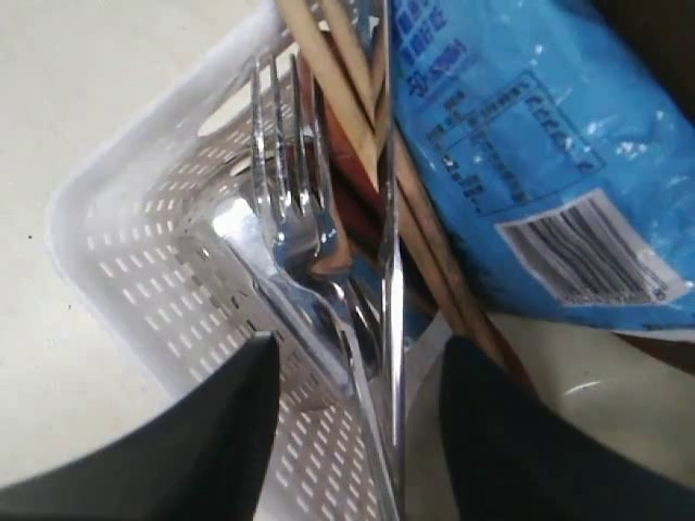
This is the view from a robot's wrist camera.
**Does point column 603, row 471 or point column 606, row 423 sit farther from the camera? Return JSON.**
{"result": "point column 606, row 423"}

**Judging from the image, how far is point column 508, row 382 from point column 500, row 406 (mm)? Return JSON.**
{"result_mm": 9}

**For this image, determine the depth of point column 146, row 459. I need it in mm. Return JSON.**
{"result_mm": 70}

**depth check: point column 500, row 406 vs point column 96, row 45, which is farther
Return JSON.**
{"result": "point column 96, row 45"}

**Camera-to-point column 508, row 382 range (mm)? Return JSON.**
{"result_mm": 95}

**If I'm looking through this camera, how far away is point column 38, row 348 (mm)? Return JSON.**
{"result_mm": 241}

